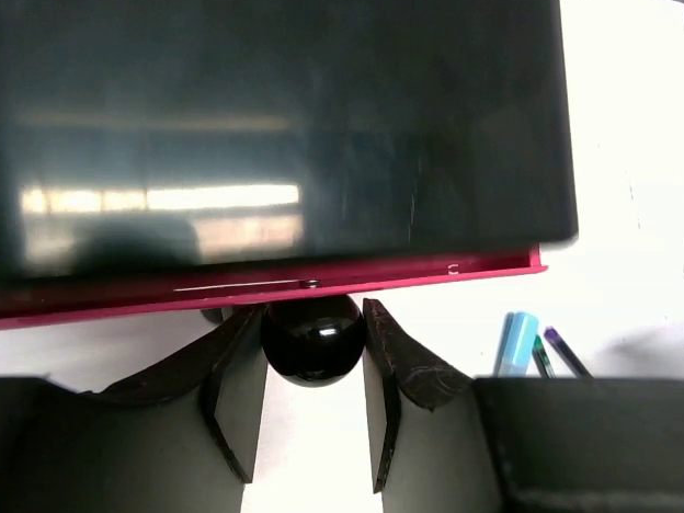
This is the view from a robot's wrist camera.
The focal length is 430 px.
From the lens, point column 224, row 285 is about 9.8 cm away.
In this image, the depth of point column 76, row 288 is roughly 8.0 cm.
The estimated depth of point column 403, row 263 from the camera is 11.1 cm.
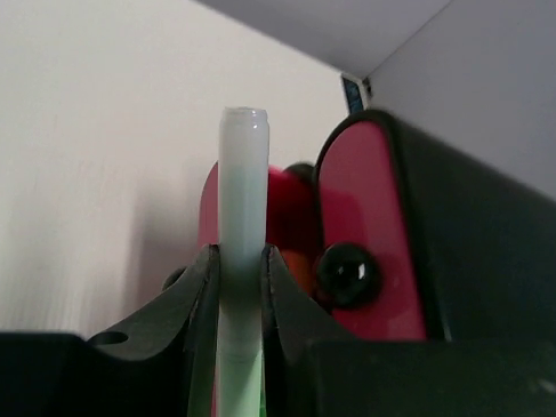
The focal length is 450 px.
From the lens, point column 488, row 210 is about 23.7 cm away.
In this image, the depth of point column 408, row 176 is roughly 20.8 cm.
The estimated depth of point column 191, row 82 from the camera is 42.4 cm.
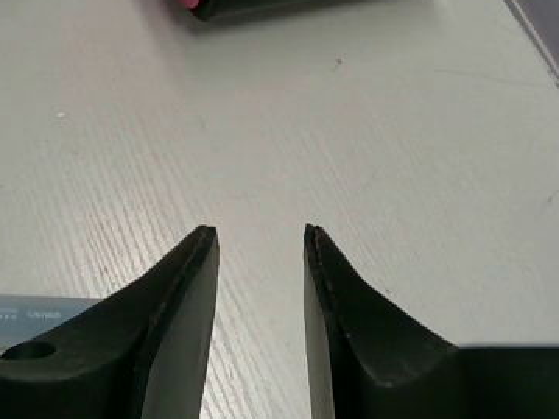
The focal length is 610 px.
From the lens, point column 551, row 47 is about 48.9 cm away.
In this image, the depth of point column 162, row 67 is roughly 36.1 cm.
The estimated depth of point column 263, row 349 from the camera is 32.4 cm.
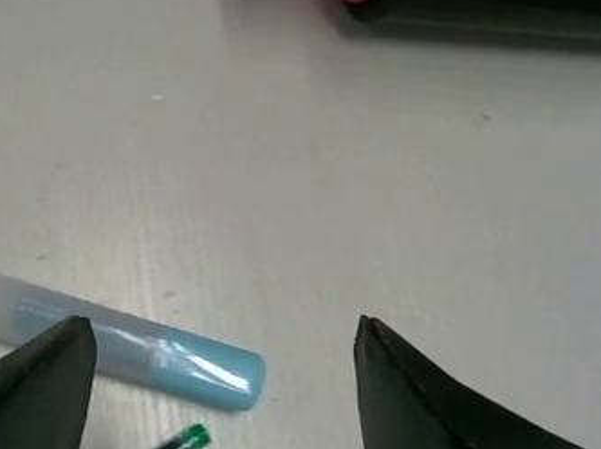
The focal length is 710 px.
From the lens, point column 244, row 448 is about 28.1 cm away.
In this image, the depth of point column 240, row 45 is roughly 34.5 cm.
The estimated depth of point column 179, row 60 from the camera is 32.9 cm.
